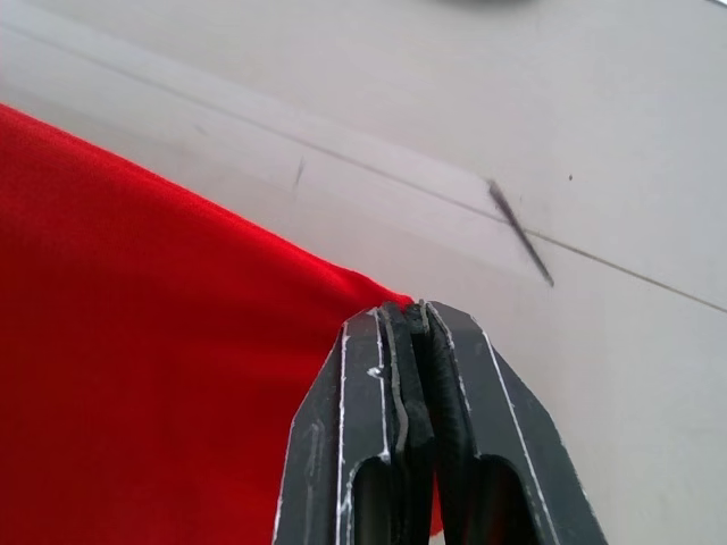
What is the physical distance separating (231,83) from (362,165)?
0.08 m

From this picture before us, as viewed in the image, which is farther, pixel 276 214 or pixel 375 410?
pixel 276 214

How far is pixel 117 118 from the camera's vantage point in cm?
21.0

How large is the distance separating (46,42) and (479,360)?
26.9cm

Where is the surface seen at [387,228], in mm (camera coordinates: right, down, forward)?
(12, -20, 216)

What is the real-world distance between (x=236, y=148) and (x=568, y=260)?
179 millimetres

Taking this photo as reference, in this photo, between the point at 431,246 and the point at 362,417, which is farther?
the point at 431,246

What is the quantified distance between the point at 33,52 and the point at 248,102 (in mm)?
106

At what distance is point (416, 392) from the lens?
66mm

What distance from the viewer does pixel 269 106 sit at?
0.24m

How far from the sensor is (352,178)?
226 mm

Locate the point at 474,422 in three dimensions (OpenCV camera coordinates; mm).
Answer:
(15, 20, 60)

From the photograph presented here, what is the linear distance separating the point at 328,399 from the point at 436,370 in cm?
1.8

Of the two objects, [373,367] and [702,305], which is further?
[702,305]

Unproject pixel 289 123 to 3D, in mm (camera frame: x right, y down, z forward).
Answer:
(-39, -78, 233)

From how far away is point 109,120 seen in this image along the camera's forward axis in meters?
0.21

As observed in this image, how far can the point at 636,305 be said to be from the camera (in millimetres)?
227

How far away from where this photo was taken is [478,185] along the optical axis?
243mm

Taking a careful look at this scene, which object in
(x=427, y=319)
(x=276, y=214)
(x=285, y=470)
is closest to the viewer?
(x=285, y=470)

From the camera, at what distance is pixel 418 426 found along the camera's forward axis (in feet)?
0.20

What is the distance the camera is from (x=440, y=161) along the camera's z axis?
9.63 inches

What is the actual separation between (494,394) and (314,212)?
6.25 inches

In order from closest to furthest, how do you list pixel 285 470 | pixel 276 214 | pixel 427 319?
1. pixel 285 470
2. pixel 427 319
3. pixel 276 214
